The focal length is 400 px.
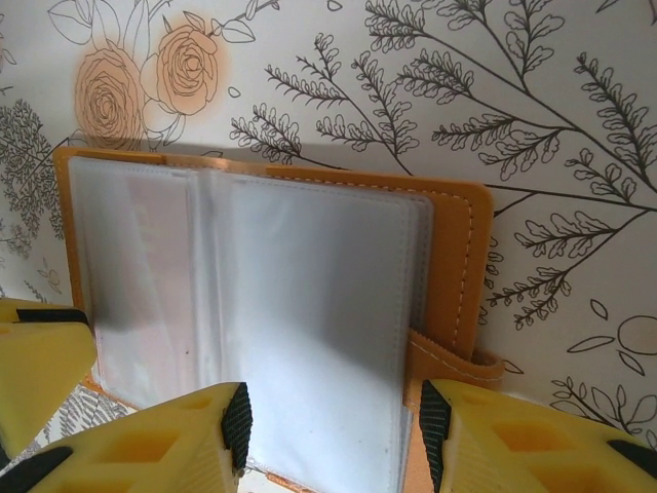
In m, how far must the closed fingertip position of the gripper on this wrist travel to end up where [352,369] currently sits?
0.01

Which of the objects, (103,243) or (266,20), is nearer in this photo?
(266,20)

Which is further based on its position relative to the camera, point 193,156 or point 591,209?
point 193,156

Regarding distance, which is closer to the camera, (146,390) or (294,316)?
(294,316)

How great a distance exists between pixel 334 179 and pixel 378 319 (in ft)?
0.12

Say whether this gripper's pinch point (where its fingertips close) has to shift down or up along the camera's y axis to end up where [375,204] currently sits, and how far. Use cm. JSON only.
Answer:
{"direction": "up", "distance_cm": 4.5}

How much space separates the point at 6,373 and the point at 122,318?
0.04 meters

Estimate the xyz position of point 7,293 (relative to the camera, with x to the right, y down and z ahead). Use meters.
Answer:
(-0.172, 0.025, 0.210)

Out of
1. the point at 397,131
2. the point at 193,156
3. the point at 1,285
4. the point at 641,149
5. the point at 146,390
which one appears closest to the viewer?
the point at 641,149

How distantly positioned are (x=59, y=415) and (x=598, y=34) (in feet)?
0.90

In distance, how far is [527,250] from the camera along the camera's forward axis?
8.9 cm

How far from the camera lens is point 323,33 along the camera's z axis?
0.10 m

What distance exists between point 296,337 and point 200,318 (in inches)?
1.46

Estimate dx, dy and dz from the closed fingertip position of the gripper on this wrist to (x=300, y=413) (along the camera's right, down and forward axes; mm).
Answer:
(-10, 14, 24)

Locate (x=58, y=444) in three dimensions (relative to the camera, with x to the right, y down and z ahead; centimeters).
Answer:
(-4.4, 3.2, 6.4)

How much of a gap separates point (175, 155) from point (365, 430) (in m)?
0.10

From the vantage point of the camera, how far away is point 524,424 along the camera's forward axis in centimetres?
7.0

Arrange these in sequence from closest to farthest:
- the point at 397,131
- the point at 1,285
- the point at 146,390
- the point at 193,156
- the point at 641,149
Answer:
1. the point at 641,149
2. the point at 397,131
3. the point at 193,156
4. the point at 146,390
5. the point at 1,285

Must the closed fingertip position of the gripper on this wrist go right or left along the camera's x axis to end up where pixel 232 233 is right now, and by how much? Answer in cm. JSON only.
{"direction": "left", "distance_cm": 3.0}

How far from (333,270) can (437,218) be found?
0.094 feet

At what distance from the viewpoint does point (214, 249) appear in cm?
12.1

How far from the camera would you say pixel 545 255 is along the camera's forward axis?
8.8cm

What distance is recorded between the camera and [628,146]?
0.253 feet

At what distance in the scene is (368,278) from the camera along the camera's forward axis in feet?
0.32

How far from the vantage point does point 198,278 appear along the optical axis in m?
0.13

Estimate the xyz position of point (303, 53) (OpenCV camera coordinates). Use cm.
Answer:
(-0.7, -5.0, 10.5)

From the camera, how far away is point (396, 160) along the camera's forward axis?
3.90 inches
